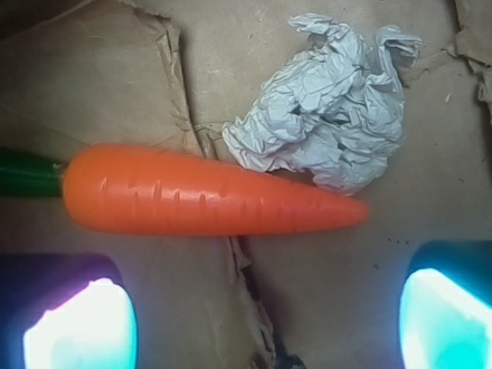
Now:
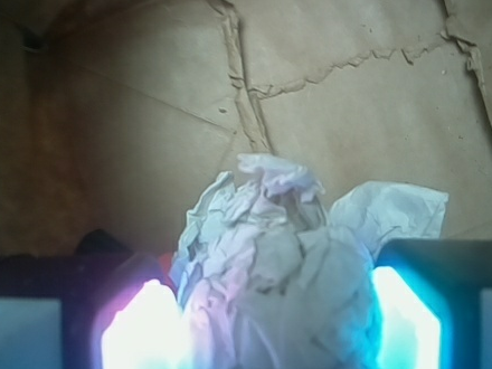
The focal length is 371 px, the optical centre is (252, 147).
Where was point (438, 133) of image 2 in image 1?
[436, 175]
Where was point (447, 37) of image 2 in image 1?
[456, 55]
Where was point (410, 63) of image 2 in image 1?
[406, 86]
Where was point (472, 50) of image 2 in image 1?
[486, 74]
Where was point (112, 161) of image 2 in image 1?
[35, 216]
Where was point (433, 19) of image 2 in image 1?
[439, 28]
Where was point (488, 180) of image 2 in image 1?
[489, 228]
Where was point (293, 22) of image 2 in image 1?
[255, 36]
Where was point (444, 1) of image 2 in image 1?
[456, 7]
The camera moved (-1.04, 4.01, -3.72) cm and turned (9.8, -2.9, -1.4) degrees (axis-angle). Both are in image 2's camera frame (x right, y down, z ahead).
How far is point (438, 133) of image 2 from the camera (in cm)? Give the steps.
Match in image 1: (436, 175)
Lens distortion: small
Without the rotation = (436, 175) rotated by (-9.8, 2.9, 1.4) degrees = (464, 247)
Disparity in y = 247 - 133 = 114 px
Pixels from centre = 247 - 147 = 100 px
Depth = (focal length * move down - pixels from centre * move ahead) / disparity = (371 * 4.01 - 100 * (-3.72)) / 114 = (1487.71 - (-372)) / 114 = 1859.71 / 114 = 16.3 cm
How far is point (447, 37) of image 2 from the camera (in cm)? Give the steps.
Match in image 1: (456, 55)
Lens distortion: too large to triangulate
Depth ~ 16.1 cm
